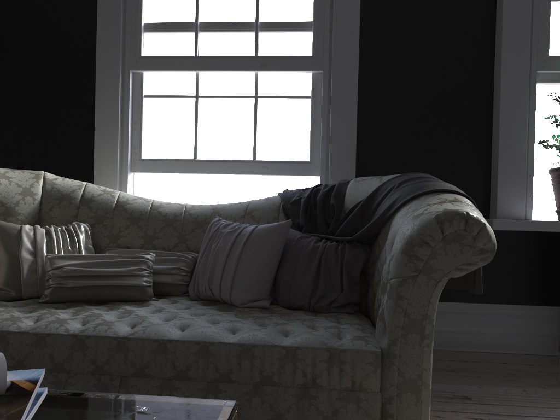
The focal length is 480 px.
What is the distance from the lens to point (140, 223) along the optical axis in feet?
9.36

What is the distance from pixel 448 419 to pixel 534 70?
233 centimetres

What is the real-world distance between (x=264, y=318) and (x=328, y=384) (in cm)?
44

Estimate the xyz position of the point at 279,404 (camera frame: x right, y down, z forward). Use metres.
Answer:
(0.00, 0.69, 1.79)

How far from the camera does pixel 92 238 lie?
2.83 m

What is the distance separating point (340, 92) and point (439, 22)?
86 centimetres

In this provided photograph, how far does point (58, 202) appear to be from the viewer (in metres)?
2.83

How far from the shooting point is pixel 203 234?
2816mm

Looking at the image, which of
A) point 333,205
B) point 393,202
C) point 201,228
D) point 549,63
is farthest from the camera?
point 549,63

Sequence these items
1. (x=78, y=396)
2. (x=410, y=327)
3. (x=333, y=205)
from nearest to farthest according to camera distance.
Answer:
(x=78, y=396), (x=410, y=327), (x=333, y=205)

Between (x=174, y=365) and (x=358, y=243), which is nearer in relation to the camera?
(x=174, y=365)

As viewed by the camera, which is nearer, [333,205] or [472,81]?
[333,205]

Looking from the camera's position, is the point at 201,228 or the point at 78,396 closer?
the point at 78,396

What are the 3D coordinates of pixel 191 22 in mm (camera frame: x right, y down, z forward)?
(-628, -1392, 3425)

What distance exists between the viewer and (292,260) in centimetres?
242

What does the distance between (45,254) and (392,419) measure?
1857mm

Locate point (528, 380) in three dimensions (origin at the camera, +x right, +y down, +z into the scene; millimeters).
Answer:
(1415, 915, 2760)

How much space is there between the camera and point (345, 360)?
5.84 feet

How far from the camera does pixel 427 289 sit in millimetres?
1742

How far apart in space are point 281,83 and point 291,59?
18cm

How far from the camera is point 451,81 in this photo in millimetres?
3357

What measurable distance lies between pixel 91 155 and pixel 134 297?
1.61 meters

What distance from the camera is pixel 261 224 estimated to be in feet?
9.10
